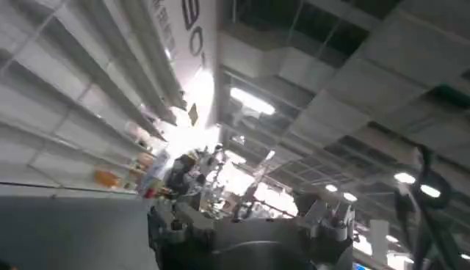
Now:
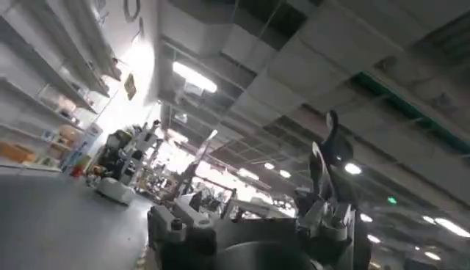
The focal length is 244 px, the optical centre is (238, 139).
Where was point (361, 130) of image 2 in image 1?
[444, 148]
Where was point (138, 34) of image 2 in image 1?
[200, 67]
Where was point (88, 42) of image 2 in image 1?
[161, 80]
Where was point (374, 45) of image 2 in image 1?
[458, 54]
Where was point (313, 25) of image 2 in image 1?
[377, 41]
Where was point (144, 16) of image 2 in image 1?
[205, 50]
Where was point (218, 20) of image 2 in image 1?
[274, 45]
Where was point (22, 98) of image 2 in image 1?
[111, 133]
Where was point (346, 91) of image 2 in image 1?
[423, 106]
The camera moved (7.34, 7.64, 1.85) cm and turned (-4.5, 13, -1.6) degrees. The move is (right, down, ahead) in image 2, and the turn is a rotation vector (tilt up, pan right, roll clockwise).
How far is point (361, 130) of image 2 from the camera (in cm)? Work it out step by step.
Same point in image 1: (444, 148)
Lens distortion: small
Without the rotation = (444, 148) rotated by (4.5, -13, 1.6) degrees = (363, 133)
Parallax in y = 133 - 130 = 3 px, too small to triangulate
Depth ≈ 526.7 cm
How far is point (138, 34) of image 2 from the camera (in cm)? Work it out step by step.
Same point in image 1: (200, 67)
Lens distortion: small
Without the rotation = (200, 67) rotated by (4.5, -13, 1.6) degrees = (141, 38)
Parallax in y = 38 - 34 = 4 px, too small to triangulate
Depth ≈ 444.3 cm
